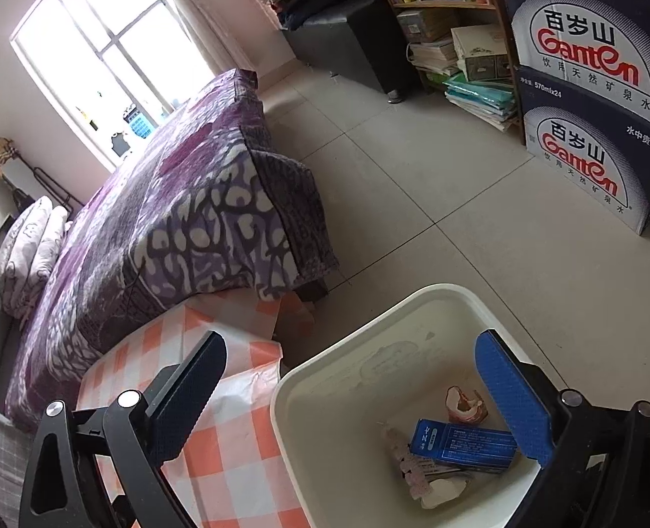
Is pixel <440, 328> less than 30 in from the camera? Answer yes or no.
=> Yes
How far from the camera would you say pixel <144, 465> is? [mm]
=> 47
